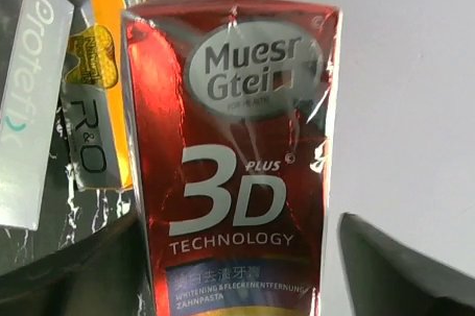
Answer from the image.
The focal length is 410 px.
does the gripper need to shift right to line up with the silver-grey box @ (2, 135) No.
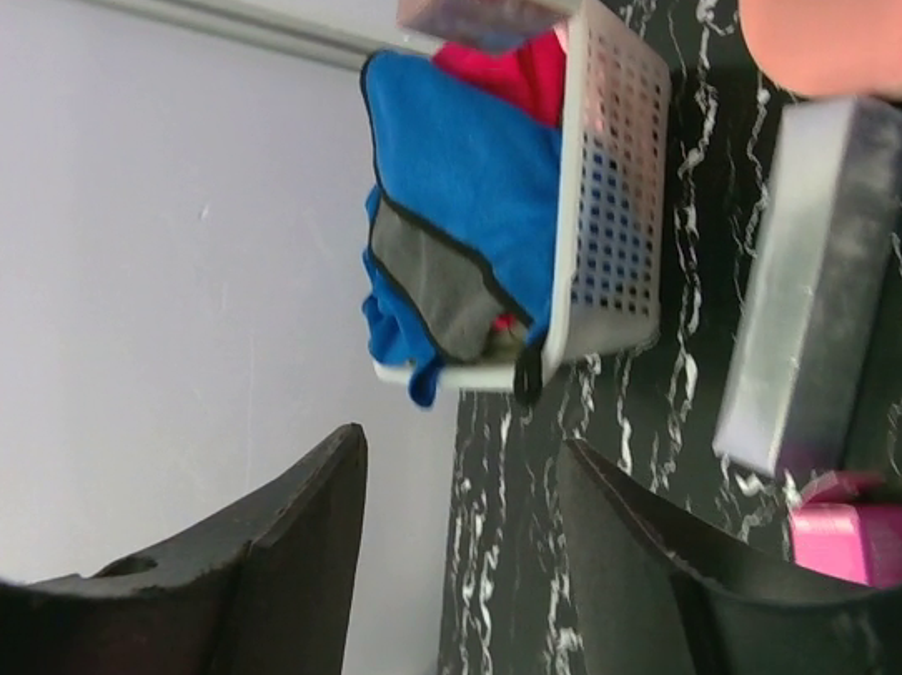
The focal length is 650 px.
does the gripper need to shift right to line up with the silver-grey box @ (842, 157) Yes.
